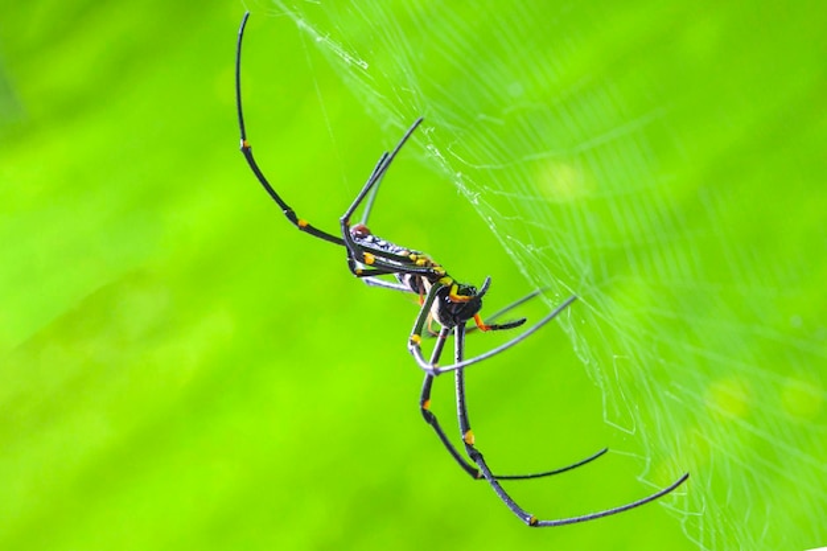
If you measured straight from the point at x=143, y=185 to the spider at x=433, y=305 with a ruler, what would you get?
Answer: 79 millimeters
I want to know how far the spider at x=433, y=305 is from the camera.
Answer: 268 millimeters
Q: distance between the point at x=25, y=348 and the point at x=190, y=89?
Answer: 76 millimeters
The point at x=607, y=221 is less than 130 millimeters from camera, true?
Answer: no
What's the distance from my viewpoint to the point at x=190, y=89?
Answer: 287 millimeters
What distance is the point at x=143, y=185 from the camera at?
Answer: 284 millimeters
